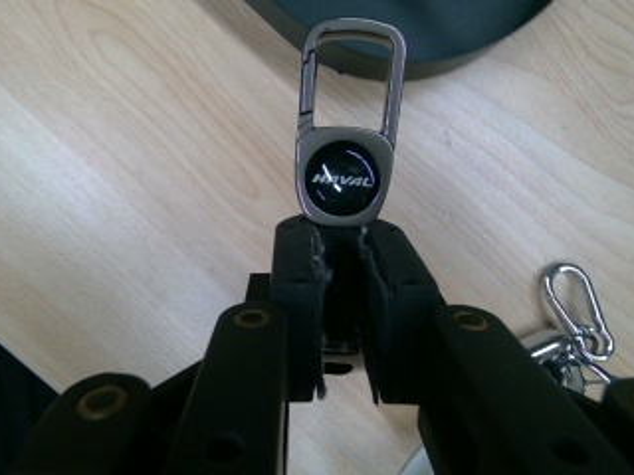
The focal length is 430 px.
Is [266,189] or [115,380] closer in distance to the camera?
[115,380]

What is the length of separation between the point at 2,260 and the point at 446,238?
0.685 ft

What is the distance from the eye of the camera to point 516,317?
0.698 ft

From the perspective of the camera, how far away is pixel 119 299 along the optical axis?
0.198m

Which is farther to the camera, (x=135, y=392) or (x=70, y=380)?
(x=70, y=380)

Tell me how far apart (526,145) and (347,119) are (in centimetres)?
8.5

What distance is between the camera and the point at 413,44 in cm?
19.6

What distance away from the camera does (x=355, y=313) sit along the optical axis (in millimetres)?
97

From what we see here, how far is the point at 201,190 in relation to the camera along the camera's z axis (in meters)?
0.198

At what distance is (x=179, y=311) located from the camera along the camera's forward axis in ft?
0.658

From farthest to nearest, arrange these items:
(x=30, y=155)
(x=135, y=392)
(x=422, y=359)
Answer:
(x=30, y=155)
(x=422, y=359)
(x=135, y=392)

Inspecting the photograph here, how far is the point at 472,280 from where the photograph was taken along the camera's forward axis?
0.210m

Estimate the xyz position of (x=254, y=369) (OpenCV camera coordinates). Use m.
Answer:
(-0.009, 0.019, 0.062)

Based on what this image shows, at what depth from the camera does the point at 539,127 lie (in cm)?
20.6

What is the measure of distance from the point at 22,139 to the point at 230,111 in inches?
3.79

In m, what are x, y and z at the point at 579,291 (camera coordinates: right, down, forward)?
(0.128, 0.027, 0.214)

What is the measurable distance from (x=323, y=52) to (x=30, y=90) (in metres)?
0.134

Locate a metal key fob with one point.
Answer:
(343, 179)
